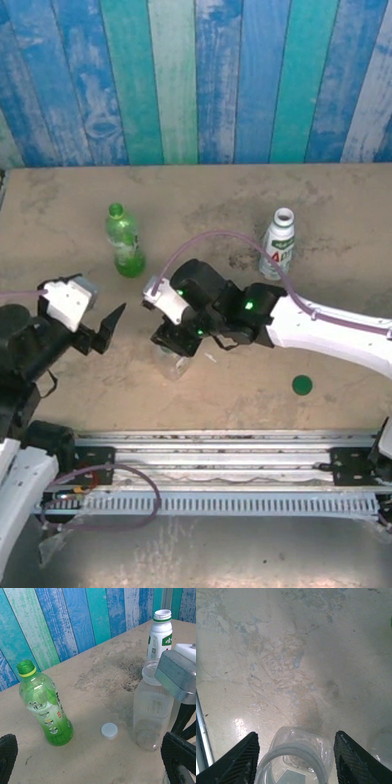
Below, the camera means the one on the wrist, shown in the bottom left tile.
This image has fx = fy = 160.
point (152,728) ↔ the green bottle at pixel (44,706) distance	197 millimeters
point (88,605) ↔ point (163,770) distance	619 millimeters
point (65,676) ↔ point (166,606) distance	688 millimeters
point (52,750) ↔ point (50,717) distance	109 millimeters
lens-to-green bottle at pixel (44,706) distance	281 millimeters
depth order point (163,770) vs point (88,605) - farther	Point (88,605)
